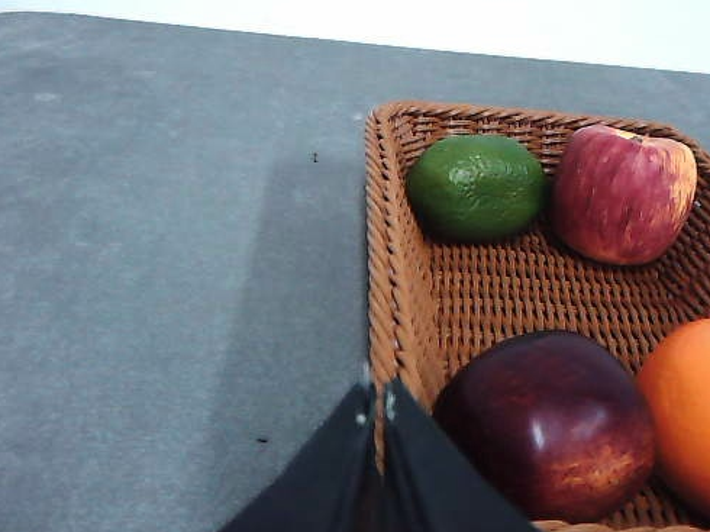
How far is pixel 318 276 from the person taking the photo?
1.151 feet

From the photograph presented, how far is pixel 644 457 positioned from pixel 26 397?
8.97 inches

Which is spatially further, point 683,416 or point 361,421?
point 683,416

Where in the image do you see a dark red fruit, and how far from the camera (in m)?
(549, 421), 0.190 m

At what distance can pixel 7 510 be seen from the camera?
0.229 m

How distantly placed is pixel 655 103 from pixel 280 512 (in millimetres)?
643

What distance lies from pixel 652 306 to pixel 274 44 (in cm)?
48.2

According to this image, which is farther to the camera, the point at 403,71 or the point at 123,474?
the point at 403,71

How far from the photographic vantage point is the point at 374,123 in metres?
0.366

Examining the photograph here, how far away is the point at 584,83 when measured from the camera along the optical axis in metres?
0.655

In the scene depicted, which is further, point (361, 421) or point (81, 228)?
point (81, 228)

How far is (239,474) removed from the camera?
0.813 feet

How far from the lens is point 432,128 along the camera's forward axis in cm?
39.5

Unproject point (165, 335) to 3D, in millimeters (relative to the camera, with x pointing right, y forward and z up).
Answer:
(-86, 305, -31)

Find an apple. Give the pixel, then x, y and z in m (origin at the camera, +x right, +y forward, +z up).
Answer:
[622, 192], at (0.132, 0.320, 0.037)

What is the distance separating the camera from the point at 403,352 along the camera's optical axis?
21.0 centimetres

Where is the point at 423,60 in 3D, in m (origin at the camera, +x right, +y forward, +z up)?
(0.071, 0.675, 0.214)

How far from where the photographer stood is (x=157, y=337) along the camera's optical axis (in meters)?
0.304

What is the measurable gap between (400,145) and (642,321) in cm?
16.1
